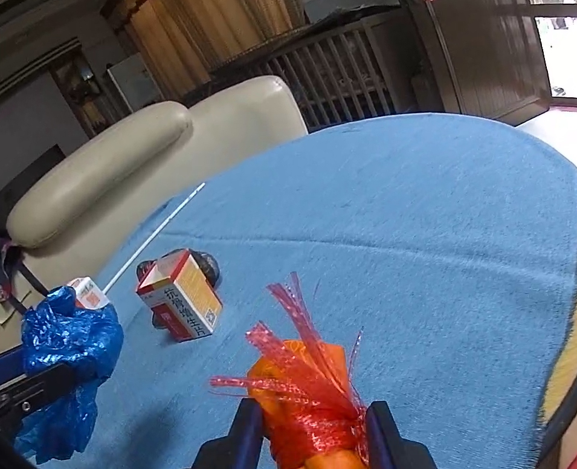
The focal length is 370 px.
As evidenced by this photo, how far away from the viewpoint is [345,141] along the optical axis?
70.7cm

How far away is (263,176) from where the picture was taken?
0.733 m

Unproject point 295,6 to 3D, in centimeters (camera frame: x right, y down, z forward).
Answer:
(2.4, -189.2, 263.4)

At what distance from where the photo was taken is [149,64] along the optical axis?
13.317ft

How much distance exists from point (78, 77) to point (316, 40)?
136.02 inches

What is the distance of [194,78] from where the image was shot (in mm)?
3844

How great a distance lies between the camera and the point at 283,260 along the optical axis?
432mm

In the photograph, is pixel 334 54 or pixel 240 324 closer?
pixel 240 324

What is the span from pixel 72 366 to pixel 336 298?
0.760 ft

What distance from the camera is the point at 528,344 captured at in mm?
206

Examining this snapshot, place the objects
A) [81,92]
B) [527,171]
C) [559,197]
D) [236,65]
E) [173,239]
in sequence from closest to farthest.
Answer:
[559,197] < [527,171] < [173,239] < [236,65] < [81,92]

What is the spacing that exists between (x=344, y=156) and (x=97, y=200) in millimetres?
557

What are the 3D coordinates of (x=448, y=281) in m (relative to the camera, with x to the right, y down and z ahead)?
(0.133, 0.036, 0.290)

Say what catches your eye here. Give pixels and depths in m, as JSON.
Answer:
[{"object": "bench", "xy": [425, 223], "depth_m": 0.372}]

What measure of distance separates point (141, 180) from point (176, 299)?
0.591 metres

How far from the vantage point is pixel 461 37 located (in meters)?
1.594

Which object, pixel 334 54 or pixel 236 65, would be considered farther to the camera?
pixel 236 65

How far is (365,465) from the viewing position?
0.100 metres
